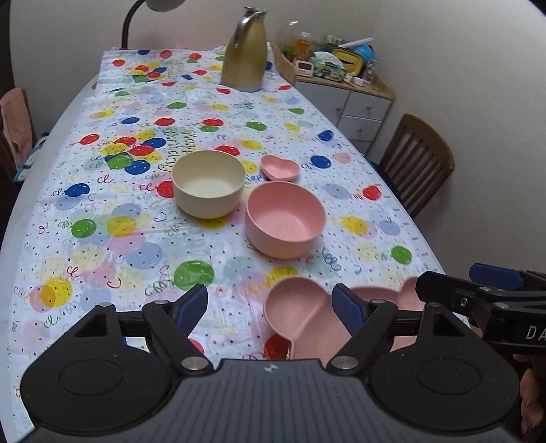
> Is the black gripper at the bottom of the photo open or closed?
It looks open
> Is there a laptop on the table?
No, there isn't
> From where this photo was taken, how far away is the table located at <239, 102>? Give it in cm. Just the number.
64.2
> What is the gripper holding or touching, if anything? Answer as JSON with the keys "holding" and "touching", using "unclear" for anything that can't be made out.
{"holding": "unclear", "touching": "possibly smooth, curved pink pieces"}
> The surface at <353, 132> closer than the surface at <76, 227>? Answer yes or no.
no
